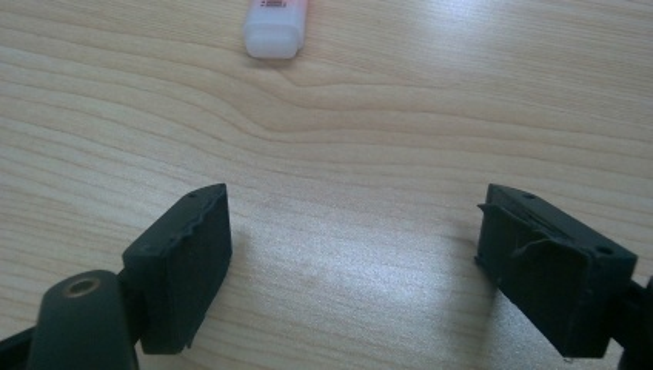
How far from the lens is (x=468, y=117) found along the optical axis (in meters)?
0.131

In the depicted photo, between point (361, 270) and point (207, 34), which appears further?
point (207, 34)

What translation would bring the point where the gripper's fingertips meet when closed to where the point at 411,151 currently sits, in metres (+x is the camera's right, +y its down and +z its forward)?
(0.023, -0.019, 0.010)

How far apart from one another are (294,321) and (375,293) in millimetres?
24

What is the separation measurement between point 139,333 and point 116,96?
0.363ft

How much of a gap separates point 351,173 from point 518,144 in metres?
0.064

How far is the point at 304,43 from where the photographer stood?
0.494 ft

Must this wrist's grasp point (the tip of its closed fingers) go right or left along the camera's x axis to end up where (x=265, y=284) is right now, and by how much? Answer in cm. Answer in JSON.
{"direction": "left", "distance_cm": 2.7}

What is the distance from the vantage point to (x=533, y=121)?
5.11 inches

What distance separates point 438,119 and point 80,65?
0.502ft

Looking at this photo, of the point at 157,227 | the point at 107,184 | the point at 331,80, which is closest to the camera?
the point at 157,227

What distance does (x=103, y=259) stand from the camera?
0.103 metres

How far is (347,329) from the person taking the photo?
94 millimetres

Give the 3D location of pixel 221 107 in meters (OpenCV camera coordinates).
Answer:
(-0.042, -0.031, 0.133)

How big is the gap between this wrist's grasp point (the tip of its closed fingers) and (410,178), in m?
0.023

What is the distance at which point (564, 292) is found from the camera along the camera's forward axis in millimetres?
62

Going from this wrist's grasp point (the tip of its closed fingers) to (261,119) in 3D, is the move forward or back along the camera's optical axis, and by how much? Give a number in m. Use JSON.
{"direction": "forward", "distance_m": 0.018}

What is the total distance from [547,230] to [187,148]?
114 mm

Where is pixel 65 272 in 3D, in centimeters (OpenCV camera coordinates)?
(-7.9, 2.7, 10.1)

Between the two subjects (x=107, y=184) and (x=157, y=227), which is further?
(x=107, y=184)

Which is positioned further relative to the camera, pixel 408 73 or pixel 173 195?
pixel 408 73

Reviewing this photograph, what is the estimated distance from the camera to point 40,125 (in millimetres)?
128

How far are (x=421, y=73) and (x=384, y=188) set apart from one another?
0.193 feet

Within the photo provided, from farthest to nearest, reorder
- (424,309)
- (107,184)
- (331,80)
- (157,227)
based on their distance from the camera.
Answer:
(331,80) → (107,184) → (424,309) → (157,227)

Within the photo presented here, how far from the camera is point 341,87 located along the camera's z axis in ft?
0.453

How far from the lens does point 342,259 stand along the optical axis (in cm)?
10.3

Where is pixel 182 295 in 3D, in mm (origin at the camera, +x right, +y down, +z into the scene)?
(-28, 22, 65)
